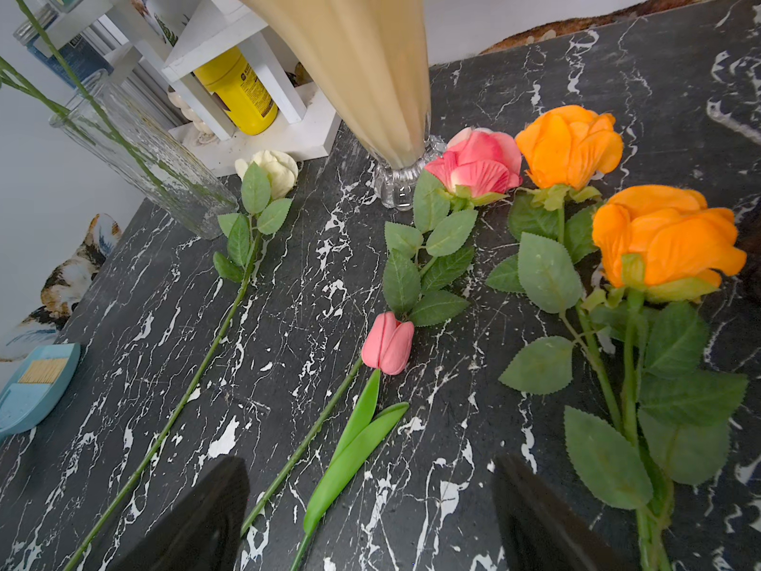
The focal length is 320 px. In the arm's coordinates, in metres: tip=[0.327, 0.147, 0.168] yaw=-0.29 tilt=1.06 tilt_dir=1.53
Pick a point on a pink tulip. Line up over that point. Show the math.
Pink tulip: pixel (387, 343)
Spot straight below the gripper: (469, 489)
Error right in the image ~ -0.044 m
Error up in the image ~ 0.090 m
Image right, in the arm's axes = (cos(yaw), sin(yaw)) = (cos(-0.29), sin(-0.29)) = (0.958, -0.286)
Image up, in the arm's axes = (-sin(yaw), cos(yaw)) = (0.286, 0.958)
Move = error right * image right + error up * image up = -0.044 * (0.958, -0.286) + 0.090 * (0.286, 0.958) = (-0.016, 0.099) m
Target = tip + move = (0.327, 0.147) + (-0.016, 0.099) = (0.311, 0.246) m
Length of the move = sqrt((-0.016)**2 + 0.099**2) = 0.100 m
Already lined up (within 0.02 m)? 0.100 >= 0.02, so no
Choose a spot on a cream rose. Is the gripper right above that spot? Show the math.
Cream rose: pixel (272, 171)
Spot straight below the gripper: (469, 489)
Error right in the image ~ -0.194 m
Error up in the image ~ 0.330 m
Image right, in the arm's axes = (cos(yaw), sin(yaw)) = (cos(-0.29), sin(-0.29)) = (0.958, -0.286)
Image up, in the arm's axes = (-sin(yaw), cos(yaw)) = (0.286, 0.958)
Move = error right * image right + error up * image up = -0.194 * (0.958, -0.286) + 0.330 * (0.286, 0.958) = (-0.091, 0.372) m
Target = tip + move = (0.327, 0.147) + (-0.091, 0.372) = (0.236, 0.519) m
Length of the move = sqrt((-0.091)**2 + 0.372**2) = 0.383 m
Lined up (within 0.02 m)? 0.383 >= 0.02, so no
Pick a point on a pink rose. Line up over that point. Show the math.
Pink rose: pixel (475, 161)
Spot straight below the gripper: (469, 489)
Error right in the image ~ 0.046 m
Error up in the image ~ 0.223 m
Image right, in the arm's axes = (cos(yaw), sin(yaw)) = (cos(-0.29), sin(-0.29)) = (0.958, -0.286)
Image up, in the arm's axes = (-sin(yaw), cos(yaw)) = (0.286, 0.958)
Move = error right * image right + error up * image up = 0.046 * (0.958, -0.286) + 0.223 * (0.286, 0.958) = (0.108, 0.200) m
Target = tip + move = (0.327, 0.147) + (0.108, 0.200) = (0.435, 0.347) m
Length of the move = sqrt(0.108**2 + 0.200**2) = 0.227 m
Already lined up (within 0.02 m)? 0.227 >= 0.02, so no
